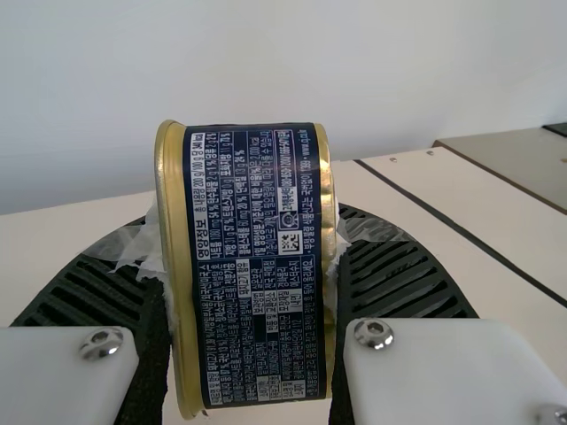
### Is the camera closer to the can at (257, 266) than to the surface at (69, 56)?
Yes

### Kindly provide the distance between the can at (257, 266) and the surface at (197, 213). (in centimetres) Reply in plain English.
Around 2.2 centimeters.

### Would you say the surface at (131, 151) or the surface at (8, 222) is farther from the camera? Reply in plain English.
Farther: the surface at (131, 151)

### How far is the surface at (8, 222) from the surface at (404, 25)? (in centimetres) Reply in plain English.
The distance is about 57.3 centimeters.

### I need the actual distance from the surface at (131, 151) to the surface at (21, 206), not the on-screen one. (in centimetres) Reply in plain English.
roughly 12.7 centimeters

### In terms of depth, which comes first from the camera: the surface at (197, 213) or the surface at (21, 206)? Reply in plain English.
the surface at (197, 213)

